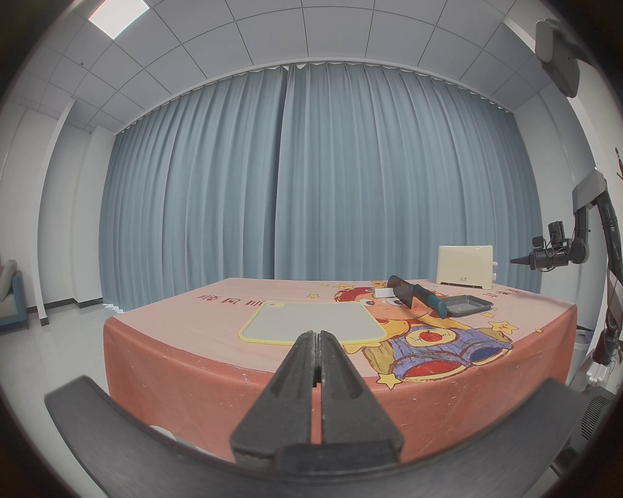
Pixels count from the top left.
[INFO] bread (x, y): not visible
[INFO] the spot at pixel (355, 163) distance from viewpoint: 45.9 inches
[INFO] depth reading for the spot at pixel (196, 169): 50.1 inches
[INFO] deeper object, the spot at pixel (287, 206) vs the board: the spot at pixel (287, 206)
